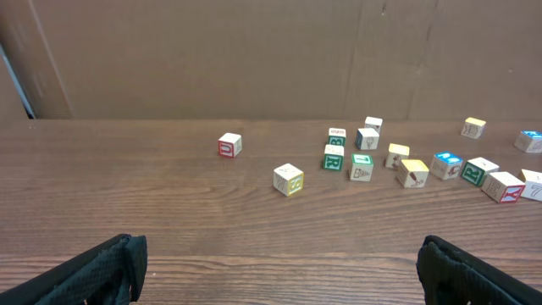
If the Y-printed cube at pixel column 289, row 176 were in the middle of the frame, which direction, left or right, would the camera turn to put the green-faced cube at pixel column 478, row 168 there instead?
right

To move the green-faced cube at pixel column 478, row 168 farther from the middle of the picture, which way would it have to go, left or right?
right

